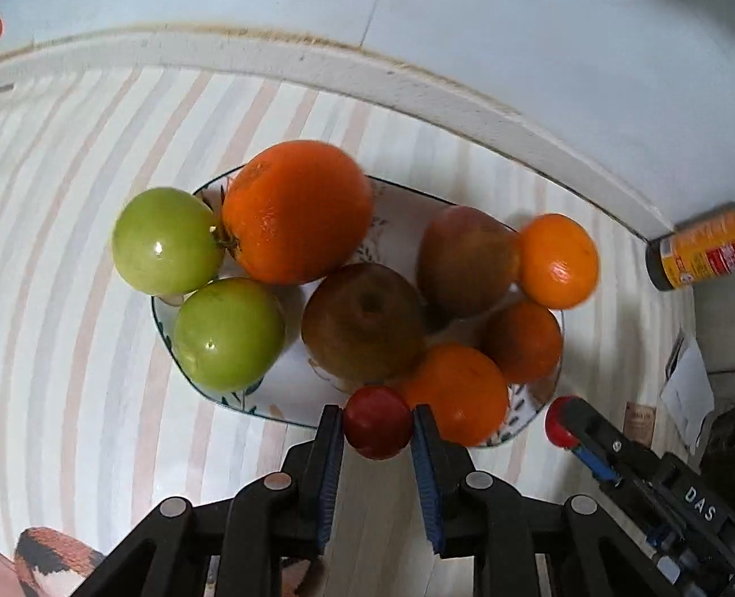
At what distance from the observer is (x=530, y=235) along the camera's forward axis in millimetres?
194

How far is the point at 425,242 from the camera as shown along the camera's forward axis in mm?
190

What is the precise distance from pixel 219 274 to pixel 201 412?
0.084 m

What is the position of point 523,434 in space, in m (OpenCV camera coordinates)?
(0.118, 0.102, 0.230)

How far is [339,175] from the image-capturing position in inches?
6.18

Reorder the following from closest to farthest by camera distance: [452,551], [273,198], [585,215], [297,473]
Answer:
1. [452,551]
2. [297,473]
3. [273,198]
4. [585,215]

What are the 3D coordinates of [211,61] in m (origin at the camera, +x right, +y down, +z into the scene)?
(-0.131, -0.203, 0.223)

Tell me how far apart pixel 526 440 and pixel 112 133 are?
1.348 feet

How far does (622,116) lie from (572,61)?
70 mm

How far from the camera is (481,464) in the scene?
0.217m

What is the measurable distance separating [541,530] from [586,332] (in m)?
0.263

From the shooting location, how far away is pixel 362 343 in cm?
15.8

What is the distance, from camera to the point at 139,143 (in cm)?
20.7

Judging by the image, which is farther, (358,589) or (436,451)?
(358,589)

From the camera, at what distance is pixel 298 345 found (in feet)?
0.656

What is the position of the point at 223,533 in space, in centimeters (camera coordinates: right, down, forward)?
(-3.2, 5.0, 5.8)

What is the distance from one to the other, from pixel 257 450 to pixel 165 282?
113mm

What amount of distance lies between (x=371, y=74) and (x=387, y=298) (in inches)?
7.42

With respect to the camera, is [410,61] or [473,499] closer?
[473,499]

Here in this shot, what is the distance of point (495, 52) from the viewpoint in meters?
0.194

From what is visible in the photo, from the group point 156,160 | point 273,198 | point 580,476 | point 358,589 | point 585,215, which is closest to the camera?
point 273,198

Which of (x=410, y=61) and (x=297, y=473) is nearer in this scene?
(x=297, y=473)

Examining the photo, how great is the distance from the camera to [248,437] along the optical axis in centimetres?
18.8
